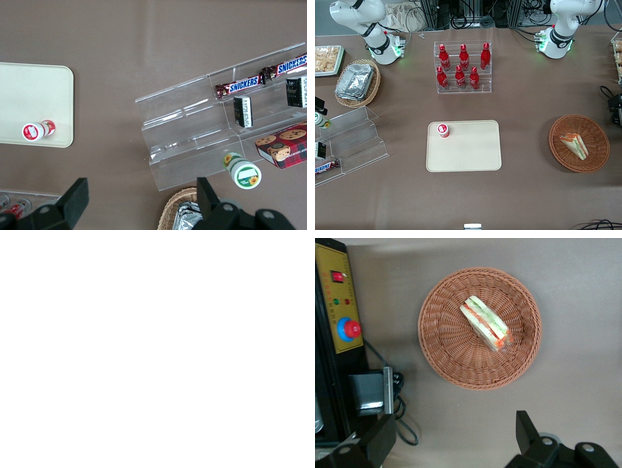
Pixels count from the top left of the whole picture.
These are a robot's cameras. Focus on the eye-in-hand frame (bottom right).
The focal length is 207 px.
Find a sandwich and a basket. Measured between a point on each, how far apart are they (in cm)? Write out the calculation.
Sandwich: at (486, 323), depth: about 43.4 cm
Basket: at (442, 357), depth: about 53.5 cm
Difference in the image plane: about 13.7 cm
Depth difference = 53.5 - 43.4 = 10.1 cm
Distance = sqrt(difference in the image plane^2 + depth difference^2) = sqrt(13.7^2 + 10.1^2) = 17.0 cm
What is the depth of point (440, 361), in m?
0.526
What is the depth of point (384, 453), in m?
0.125
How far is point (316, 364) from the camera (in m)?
0.427
